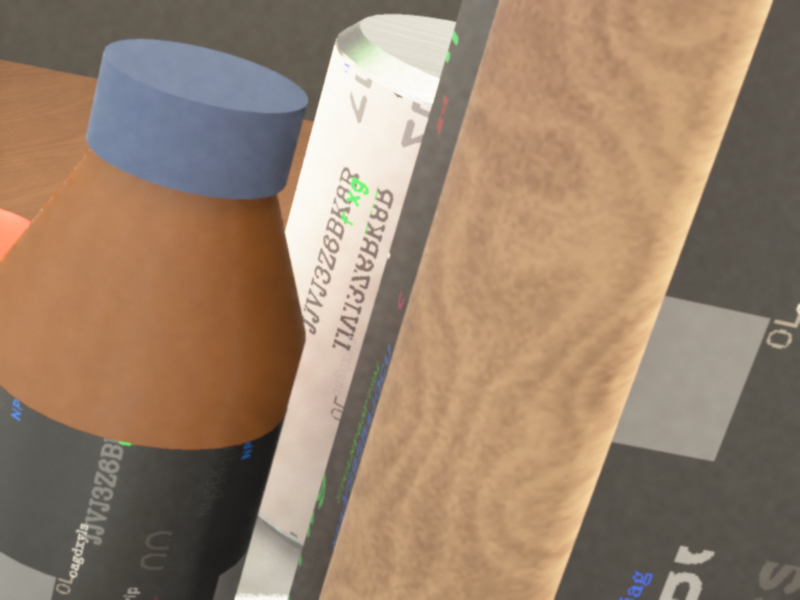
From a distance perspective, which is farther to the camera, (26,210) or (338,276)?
(26,210)

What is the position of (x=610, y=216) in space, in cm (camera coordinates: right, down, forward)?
(2.0, -0.8, 14.7)

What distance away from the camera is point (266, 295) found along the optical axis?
0.229 meters

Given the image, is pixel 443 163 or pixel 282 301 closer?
pixel 282 301

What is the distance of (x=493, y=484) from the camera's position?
0.515 feet

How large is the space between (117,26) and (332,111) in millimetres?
3216

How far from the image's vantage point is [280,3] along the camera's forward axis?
3.495 meters

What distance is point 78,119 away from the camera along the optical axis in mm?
3180

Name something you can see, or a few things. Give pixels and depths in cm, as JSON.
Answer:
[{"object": "bottle", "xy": [151, 336], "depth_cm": 21.9}]

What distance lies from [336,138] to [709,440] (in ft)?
0.435

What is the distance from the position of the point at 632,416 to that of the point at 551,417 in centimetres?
5.9

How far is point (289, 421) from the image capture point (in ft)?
1.108

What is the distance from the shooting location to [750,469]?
216 mm

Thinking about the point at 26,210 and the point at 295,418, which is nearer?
the point at 295,418

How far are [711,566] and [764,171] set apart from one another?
2.31 inches

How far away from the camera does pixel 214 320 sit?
0.729ft

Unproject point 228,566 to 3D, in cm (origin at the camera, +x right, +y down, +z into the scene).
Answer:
(-2.7, 4.1, 24.5)

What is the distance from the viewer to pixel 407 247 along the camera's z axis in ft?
0.929
